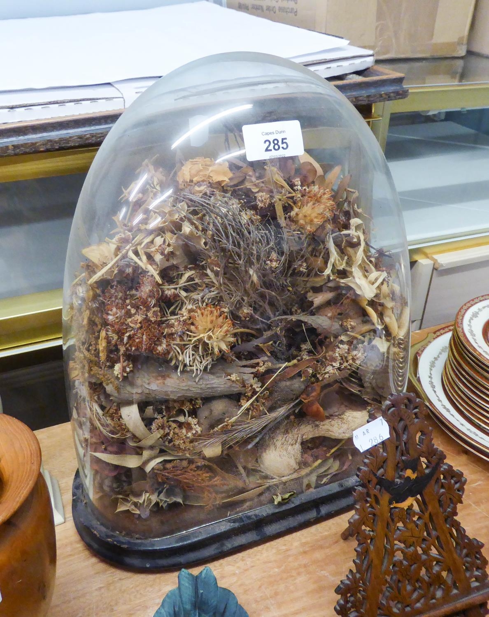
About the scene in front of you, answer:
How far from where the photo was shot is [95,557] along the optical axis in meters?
0.59

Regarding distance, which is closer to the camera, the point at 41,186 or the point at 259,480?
the point at 259,480

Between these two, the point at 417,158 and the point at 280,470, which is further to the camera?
the point at 417,158

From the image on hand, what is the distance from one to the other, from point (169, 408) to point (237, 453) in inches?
3.5

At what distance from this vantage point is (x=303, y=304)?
54cm

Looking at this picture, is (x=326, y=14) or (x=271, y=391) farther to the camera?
(x=326, y=14)

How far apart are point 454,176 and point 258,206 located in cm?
63

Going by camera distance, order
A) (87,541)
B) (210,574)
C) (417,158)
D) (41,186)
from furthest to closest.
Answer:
(417,158)
(41,186)
(87,541)
(210,574)

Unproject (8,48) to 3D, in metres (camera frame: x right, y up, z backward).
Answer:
(-0.34, 0.37, -0.78)

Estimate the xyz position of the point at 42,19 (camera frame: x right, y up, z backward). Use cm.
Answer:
(-37, 53, -100)

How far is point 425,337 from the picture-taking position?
0.86m

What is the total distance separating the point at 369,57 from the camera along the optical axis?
719mm

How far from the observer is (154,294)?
492 mm

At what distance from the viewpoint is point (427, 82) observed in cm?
81

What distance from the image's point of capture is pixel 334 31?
2.84 ft

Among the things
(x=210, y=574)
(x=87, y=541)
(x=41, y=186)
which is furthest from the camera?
(x=41, y=186)

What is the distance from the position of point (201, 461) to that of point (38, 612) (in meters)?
0.18

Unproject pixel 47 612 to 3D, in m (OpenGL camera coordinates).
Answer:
(-0.17, -0.26, -0.47)

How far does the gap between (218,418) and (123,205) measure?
22cm

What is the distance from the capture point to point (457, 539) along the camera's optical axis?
53 cm

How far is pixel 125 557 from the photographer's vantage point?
0.57 meters

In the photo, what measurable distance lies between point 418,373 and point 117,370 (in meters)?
0.46

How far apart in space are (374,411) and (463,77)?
2.06ft
